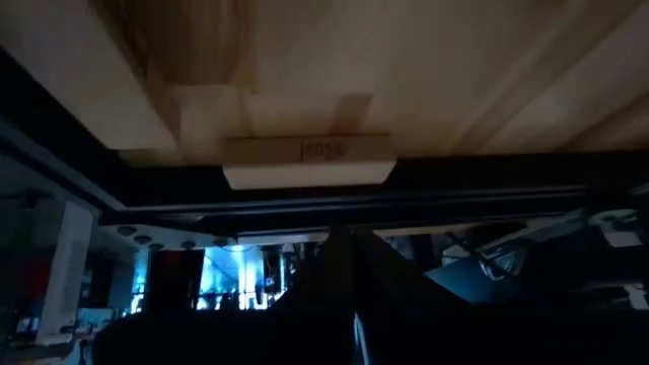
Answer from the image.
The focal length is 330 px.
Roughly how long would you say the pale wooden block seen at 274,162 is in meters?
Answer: 0.075 m
